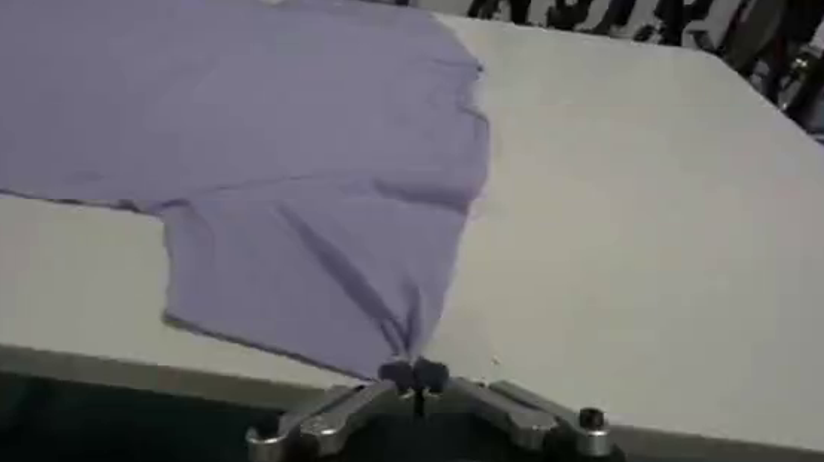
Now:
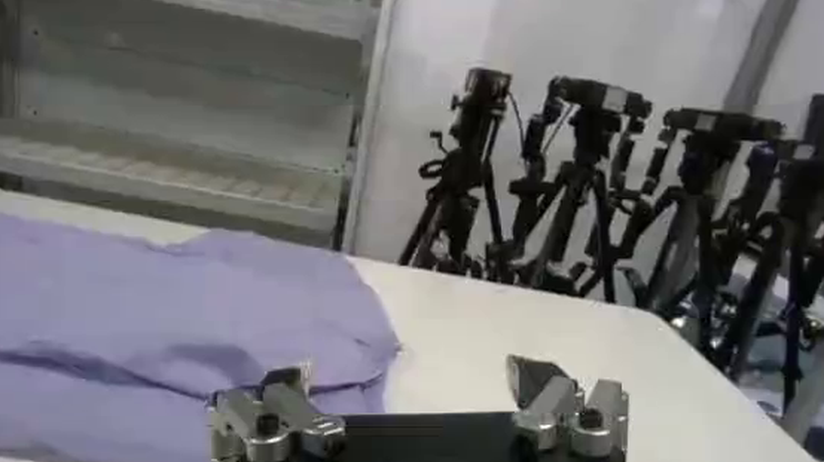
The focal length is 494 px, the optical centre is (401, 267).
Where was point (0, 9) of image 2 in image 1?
out of view
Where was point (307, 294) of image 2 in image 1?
[393, 42]
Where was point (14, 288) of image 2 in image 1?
[168, 42]
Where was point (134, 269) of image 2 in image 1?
[248, 26]
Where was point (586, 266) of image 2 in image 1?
[654, 29]
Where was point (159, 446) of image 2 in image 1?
[320, 133]
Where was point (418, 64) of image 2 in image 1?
out of view
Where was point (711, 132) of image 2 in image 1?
out of view
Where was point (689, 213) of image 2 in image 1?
out of view
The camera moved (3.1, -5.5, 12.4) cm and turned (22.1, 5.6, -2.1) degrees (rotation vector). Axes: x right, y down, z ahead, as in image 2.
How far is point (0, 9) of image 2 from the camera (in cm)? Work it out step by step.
Match in image 1: out of view, so can't triangulate
Depth by eye ≈ 117.6 cm
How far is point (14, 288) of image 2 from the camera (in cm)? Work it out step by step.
Match in image 1: (168, 42)
Lens distortion: small
Corrected for the turn = (168, 42) rotated by (-22.1, -5.6, 2.1) degrees = (136, 232)
Parallax in x = 136 − 14 = 122 px
Pixels from centre = 136 − 401 = -265 px
Depth = (focal length × move right − pixels from centre × move ahead) ÷ parallax = (494 × 3.1 − (-265) × 12.4) ÷ 122 = (1531.4 − (-3286)) ÷ 122 = 4817.4 ÷ 122 = 39.5 cm
